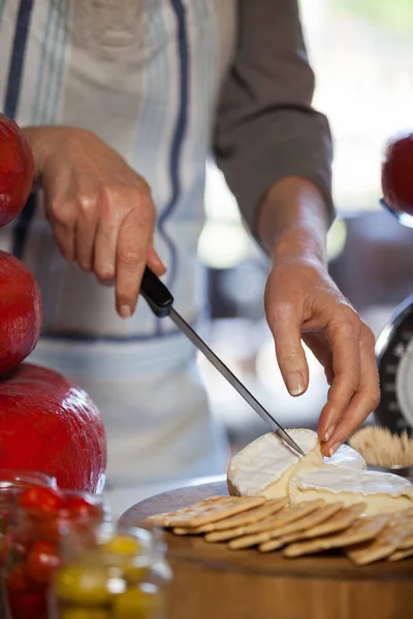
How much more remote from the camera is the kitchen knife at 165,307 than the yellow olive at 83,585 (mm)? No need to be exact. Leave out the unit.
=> 355
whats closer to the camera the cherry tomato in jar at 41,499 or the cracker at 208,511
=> cherry tomato in jar
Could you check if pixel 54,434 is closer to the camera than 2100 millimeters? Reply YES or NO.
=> YES
